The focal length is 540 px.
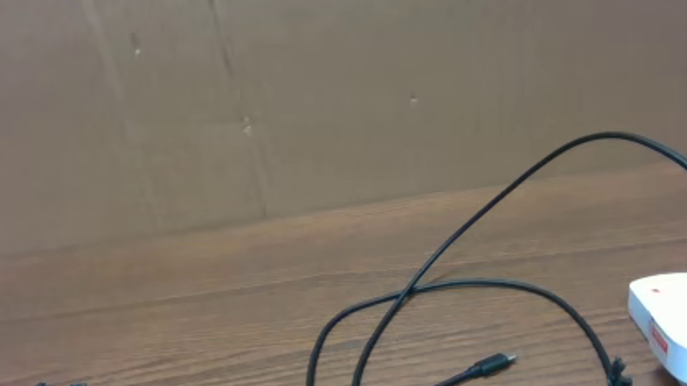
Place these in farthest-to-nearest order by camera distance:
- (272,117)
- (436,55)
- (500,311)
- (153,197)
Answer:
(153,197) > (272,117) > (436,55) > (500,311)

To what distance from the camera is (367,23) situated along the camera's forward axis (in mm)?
569

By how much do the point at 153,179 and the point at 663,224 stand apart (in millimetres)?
551

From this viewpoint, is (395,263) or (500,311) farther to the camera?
(395,263)

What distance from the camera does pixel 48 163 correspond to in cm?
65.9

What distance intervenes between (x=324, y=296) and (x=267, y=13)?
1.006 feet

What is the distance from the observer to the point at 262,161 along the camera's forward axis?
635 mm

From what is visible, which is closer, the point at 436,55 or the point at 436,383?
the point at 436,383

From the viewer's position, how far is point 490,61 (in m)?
0.574

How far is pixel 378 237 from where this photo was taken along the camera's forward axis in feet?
1.814

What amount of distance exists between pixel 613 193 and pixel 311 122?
0.329 metres

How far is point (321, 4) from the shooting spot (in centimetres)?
56.5

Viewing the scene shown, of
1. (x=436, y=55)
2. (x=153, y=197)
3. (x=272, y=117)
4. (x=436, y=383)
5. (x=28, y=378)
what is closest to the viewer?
(x=436, y=383)

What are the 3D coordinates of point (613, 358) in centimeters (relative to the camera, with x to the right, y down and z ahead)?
(17.4, 10.7, 33.7)

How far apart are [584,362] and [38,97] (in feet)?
2.069

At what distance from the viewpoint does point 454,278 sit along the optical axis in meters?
0.456

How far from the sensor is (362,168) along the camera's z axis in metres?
0.628

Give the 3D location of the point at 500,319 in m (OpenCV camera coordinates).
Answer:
(0.118, 0.095, 0.394)

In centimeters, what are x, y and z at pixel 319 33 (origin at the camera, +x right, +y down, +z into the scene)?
(-2.5, -16.9, 57.7)

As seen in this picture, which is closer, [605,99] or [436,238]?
[436,238]

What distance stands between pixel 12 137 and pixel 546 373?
2.125ft

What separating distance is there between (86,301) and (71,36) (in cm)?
29.4

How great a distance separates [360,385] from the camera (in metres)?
0.358
